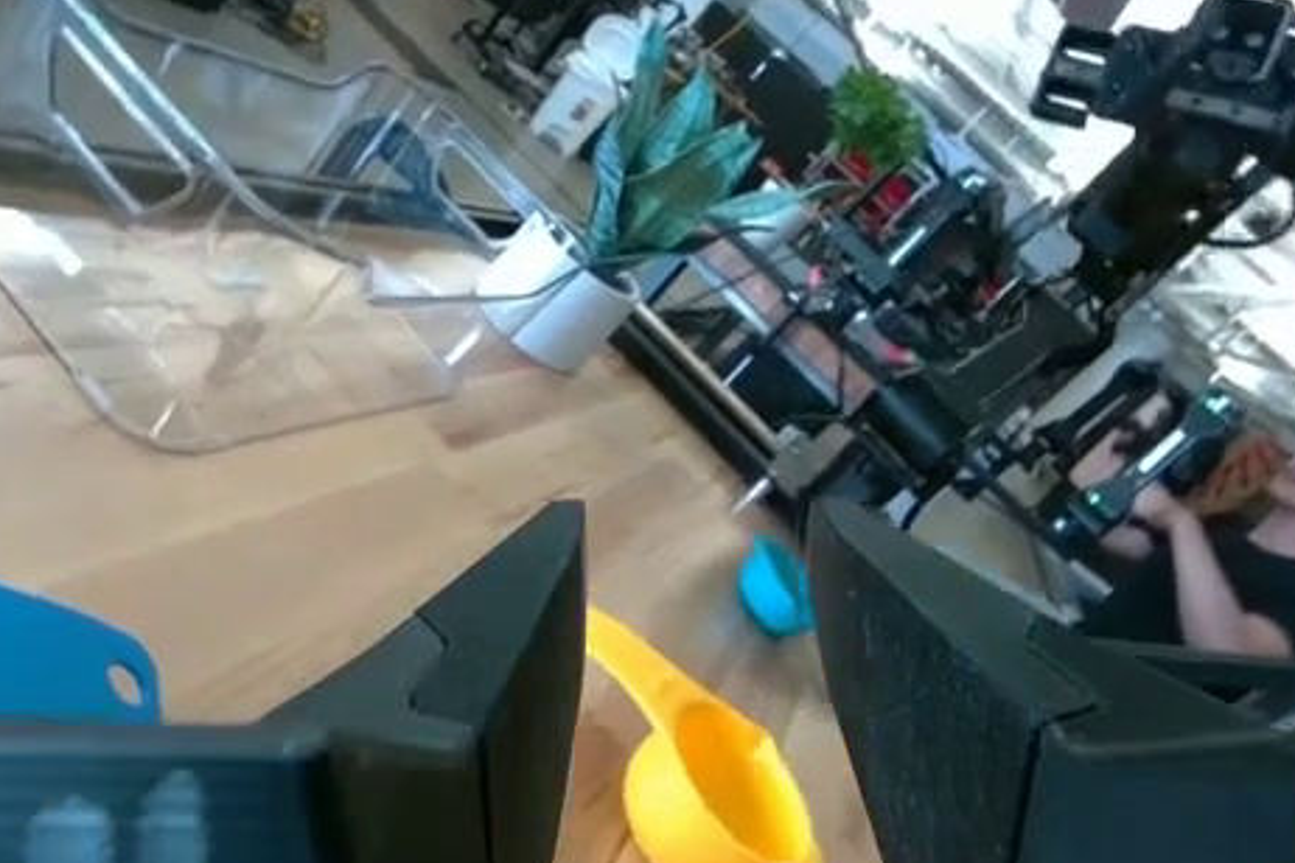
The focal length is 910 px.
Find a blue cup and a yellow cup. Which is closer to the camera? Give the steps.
Blue cup: at (772, 575), depth ≈ 55.3 cm
Yellow cup: at (761, 839), depth ≈ 33.9 cm
Comparison: 33.9 < 55.3
Closer to the camera: yellow cup
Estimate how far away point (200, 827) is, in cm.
3.6
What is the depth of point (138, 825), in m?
0.036
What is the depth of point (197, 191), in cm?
28.2
